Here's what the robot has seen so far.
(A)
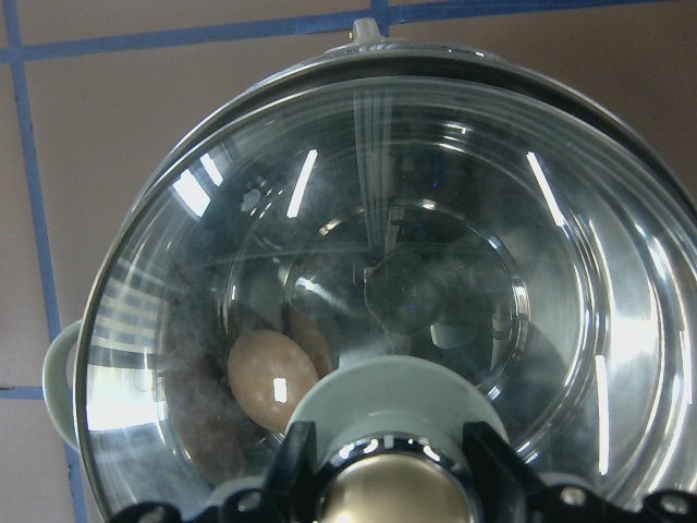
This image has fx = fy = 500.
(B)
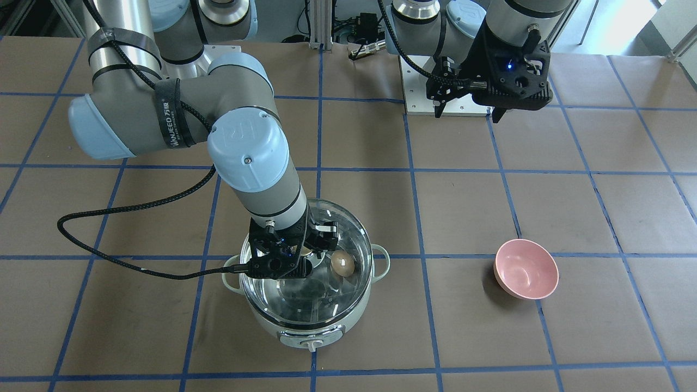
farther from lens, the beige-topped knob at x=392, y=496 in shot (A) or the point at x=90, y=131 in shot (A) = The point at x=90, y=131 in shot (A).
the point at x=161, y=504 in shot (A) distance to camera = 0.11 m.
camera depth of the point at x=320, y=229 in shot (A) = 0.27 m.
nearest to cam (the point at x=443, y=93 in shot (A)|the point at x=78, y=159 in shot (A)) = The point at x=443, y=93 in shot (A).
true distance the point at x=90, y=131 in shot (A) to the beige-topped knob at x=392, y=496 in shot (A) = 0.31 m.
